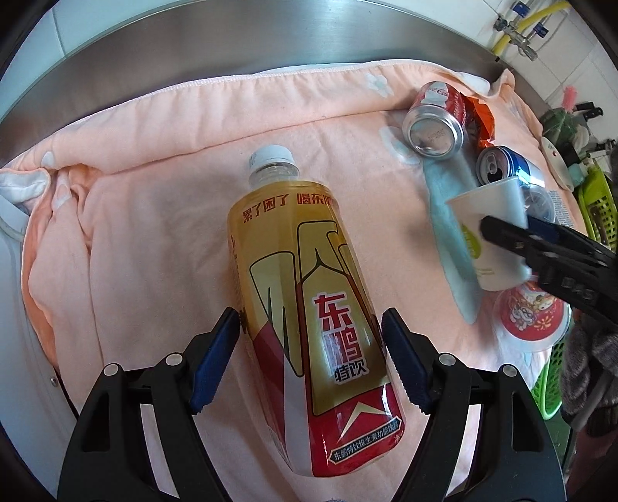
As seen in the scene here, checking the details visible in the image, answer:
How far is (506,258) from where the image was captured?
13.7cm

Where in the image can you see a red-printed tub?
[529,317]

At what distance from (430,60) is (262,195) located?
40.4 centimetres

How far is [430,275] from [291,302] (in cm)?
13.8

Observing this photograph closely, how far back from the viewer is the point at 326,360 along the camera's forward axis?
8.5cm

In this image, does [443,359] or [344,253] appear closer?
[443,359]

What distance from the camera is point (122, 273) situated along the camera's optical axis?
0.130 metres

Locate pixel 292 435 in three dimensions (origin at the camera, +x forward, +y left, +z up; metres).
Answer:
(0.075, 0.007, -0.075)

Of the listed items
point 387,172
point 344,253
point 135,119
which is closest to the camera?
point 344,253

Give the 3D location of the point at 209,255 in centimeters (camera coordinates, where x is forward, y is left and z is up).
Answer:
(14.9, 6.8, -0.4)

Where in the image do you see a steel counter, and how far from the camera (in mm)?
(232,58), 166 mm

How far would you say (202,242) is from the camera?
0.495 ft

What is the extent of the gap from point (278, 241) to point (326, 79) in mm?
208

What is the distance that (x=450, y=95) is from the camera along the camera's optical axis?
0.190 metres

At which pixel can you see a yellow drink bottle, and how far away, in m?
(301, 270), 0.098 m

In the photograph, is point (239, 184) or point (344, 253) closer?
point (344, 253)

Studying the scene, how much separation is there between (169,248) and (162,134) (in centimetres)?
9.0

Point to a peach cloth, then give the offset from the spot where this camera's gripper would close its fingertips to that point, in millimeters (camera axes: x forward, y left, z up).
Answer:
(155,232), offset (14, 112, 47)

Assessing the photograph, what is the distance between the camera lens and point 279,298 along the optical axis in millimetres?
95

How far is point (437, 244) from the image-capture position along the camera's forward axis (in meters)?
0.192

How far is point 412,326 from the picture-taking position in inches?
6.45
